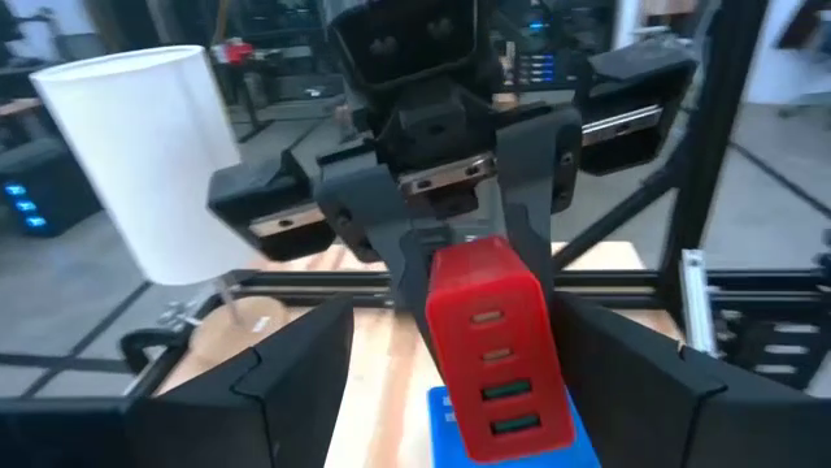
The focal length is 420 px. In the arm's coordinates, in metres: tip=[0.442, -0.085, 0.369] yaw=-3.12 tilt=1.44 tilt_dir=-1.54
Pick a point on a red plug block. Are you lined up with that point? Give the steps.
Red plug block: at (486, 299)
Spot straight below the gripper: (456, 311)
Offset right in the picture ≈ 0.007 m
Offset up in the picture ≈ -0.005 m (measured in the arm's xy plane; from this camera angle, the point appears above the landing spot)
Picture right, in the arm's axes = (cos(yaw), sin(yaw)) = (cos(-3.12), sin(-3.12)) = (-1.000, -0.022)
Picture up, in the arm's axes = (-sin(yaw), cos(yaw)) = (0.022, -1.000)
Move = offset right × picture right + offset up × picture up = 0.007 × (-1.000, -0.022) + (-0.005) × (0.022, -1.000) = (-0.007, 0.005) m
New position = tip + move = (0.442, -0.085) + (-0.007, 0.005) = (0.435, -0.080) m
Length of the move = √((-0.007)² + 0.005²) = 0.009 m
Lined up (within 0.02 m)? 0.009 < 0.02, so yes
